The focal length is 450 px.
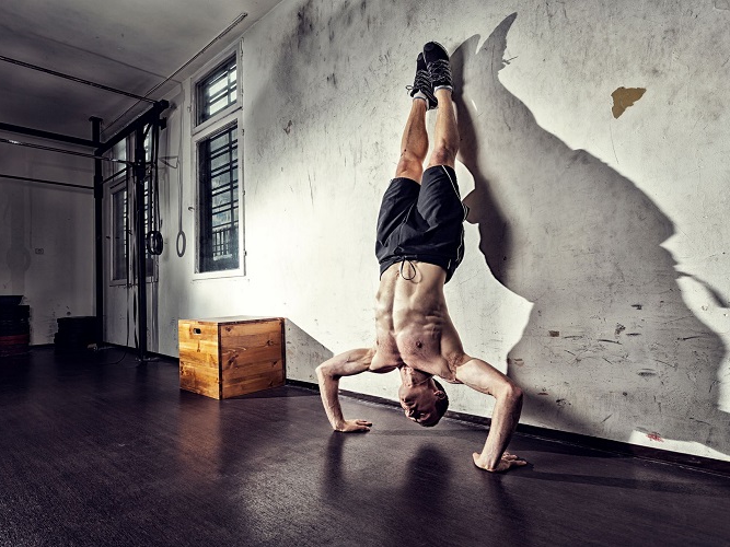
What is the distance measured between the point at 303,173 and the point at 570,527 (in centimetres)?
313

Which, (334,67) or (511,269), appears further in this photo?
(334,67)

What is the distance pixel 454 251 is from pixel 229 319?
2.15 meters

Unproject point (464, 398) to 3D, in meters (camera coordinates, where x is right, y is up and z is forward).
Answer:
(0.59, -0.75, 2.69)

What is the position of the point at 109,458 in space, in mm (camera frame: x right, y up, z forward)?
(-1217, -885, 2137)

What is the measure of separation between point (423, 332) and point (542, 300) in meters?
0.69

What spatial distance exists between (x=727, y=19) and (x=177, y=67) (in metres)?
5.16

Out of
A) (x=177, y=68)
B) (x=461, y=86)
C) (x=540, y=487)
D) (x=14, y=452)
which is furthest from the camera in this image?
(x=177, y=68)

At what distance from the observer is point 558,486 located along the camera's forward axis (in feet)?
5.77

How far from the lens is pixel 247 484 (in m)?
1.82

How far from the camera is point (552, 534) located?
1.41 m

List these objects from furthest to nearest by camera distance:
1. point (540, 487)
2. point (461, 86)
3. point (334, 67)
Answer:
point (334, 67), point (461, 86), point (540, 487)

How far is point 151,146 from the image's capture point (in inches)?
238

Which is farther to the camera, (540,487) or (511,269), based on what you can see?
(511,269)

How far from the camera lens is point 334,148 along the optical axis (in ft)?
11.6

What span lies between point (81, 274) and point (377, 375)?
21.3ft

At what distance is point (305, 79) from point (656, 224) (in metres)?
2.95

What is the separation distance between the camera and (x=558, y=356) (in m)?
2.31

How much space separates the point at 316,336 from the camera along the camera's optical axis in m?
3.65

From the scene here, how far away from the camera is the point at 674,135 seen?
199cm

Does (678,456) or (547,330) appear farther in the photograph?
(547,330)

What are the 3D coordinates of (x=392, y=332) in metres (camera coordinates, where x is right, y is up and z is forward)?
(0.14, -0.30, 2.29)

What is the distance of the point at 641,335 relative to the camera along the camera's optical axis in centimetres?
206
